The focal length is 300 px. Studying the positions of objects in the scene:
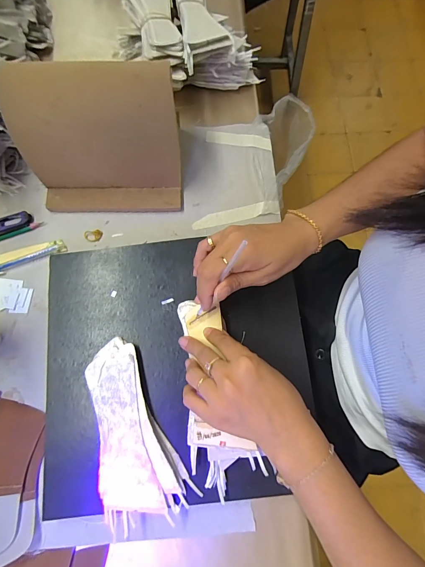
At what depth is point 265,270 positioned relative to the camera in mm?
291

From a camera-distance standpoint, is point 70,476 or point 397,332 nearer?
point 397,332

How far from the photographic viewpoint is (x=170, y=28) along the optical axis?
419mm

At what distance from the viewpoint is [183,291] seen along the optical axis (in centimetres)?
37.8

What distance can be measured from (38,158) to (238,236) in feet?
0.870

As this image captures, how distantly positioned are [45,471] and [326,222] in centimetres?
40.5

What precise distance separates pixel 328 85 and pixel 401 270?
150.9 centimetres

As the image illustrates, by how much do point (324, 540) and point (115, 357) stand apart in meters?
0.262

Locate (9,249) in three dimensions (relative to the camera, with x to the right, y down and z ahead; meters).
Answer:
(-0.272, -0.045, 0.409)

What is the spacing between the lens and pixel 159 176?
408 millimetres

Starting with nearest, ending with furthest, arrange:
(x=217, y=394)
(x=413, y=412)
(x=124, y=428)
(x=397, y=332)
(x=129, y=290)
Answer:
1. (x=413, y=412)
2. (x=397, y=332)
3. (x=217, y=394)
4. (x=124, y=428)
5. (x=129, y=290)

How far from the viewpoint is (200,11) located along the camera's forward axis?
0.451 m

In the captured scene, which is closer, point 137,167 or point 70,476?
point 70,476

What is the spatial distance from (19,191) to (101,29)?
1.006 feet

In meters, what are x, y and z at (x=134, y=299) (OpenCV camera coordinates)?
(-0.096, 0.021, 0.374)

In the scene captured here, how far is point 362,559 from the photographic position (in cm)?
22.7

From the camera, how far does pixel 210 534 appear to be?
1.076ft

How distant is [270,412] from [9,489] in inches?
12.08

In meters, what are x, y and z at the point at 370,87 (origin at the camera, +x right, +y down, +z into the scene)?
(0.725, -0.892, 1.418)

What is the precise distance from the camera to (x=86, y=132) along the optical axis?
348 mm

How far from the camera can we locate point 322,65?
4.605 ft

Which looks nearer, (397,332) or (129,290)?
(397,332)

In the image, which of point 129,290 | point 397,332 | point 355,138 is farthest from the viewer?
point 355,138
